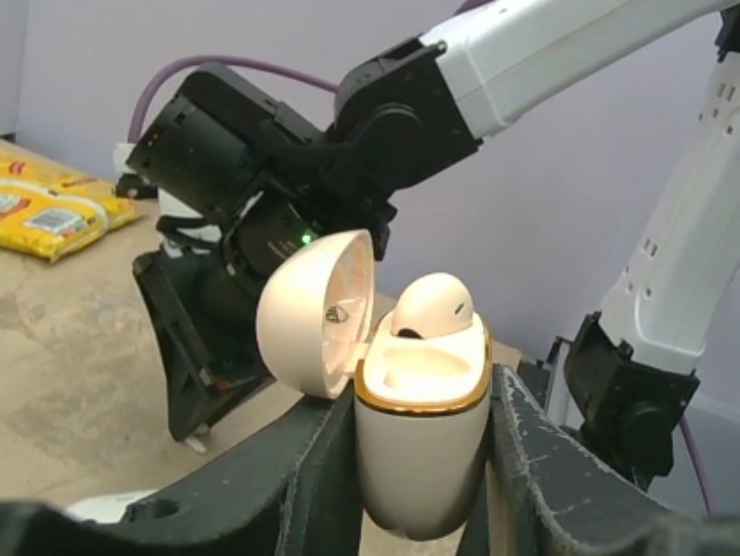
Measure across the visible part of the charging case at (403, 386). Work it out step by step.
True size ≈ 5.0 cm
Edges: (307, 247), (475, 490)
Apparent size = sqrt((475 - 307)^2 + (490 - 247)^2) = 295 px
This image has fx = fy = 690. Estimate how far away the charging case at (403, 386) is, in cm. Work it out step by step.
Depth = focal length * true size / apparent size = 690 * 5.0 / 295 = 11.7 cm
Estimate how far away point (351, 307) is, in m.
0.13
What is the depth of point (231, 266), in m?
0.38
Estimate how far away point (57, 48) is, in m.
0.83
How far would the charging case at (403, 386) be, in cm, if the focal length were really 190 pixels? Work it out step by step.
Depth = focal length * true size / apparent size = 190 * 5.0 / 295 = 3.2 cm
